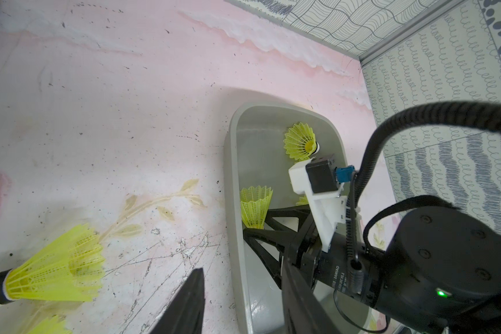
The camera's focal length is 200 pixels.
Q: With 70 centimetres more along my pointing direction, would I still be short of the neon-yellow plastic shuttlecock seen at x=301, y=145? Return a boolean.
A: False
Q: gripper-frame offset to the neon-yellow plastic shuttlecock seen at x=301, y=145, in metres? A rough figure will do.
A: Right: 0.11 metres / down: 0.04 metres / forward: 0.29 metres
